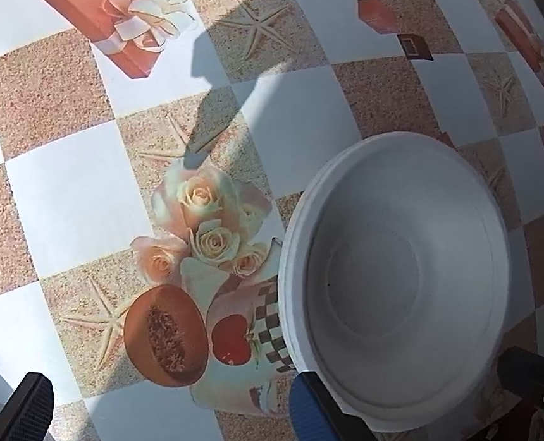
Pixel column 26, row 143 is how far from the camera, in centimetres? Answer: Approx. 17.8 cm
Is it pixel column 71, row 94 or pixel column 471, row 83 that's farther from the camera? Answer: Pixel column 471, row 83
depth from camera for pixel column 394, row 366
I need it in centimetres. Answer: Approx. 19.9 cm
